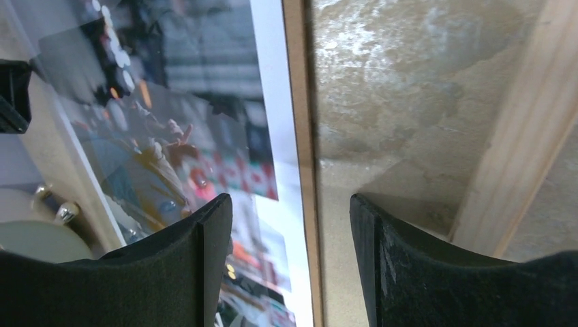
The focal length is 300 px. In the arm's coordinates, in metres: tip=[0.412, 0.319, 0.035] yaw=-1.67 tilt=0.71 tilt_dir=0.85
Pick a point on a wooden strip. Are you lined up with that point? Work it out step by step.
Wooden strip: pixel (538, 114)
Where the gripper would land if it went straight down: (308, 184)
Error right in the image ≈ 0.084 m
Error up in the image ≈ 0.056 m
Image right, in the arm's axes = (cos(yaw), sin(yaw)) = (cos(-1.67), sin(-1.67)) = (-0.099, -0.995)
Image up, in the arm's axes = (-sin(yaw), cos(yaw)) = (0.995, -0.099)
Move = error right * image right + error up * image up = 0.084 * (-0.099, -0.995) + 0.056 * (0.995, -0.099) = (0.047, -0.089) m
Target = tip + move = (0.412, 0.319) + (0.047, -0.089) = (0.459, 0.230) m
Distance to move = sqrt(0.047^2 + (-0.089)^2) = 0.101 m
Lined up (within 0.02 m)? 0.101 >= 0.02, so no
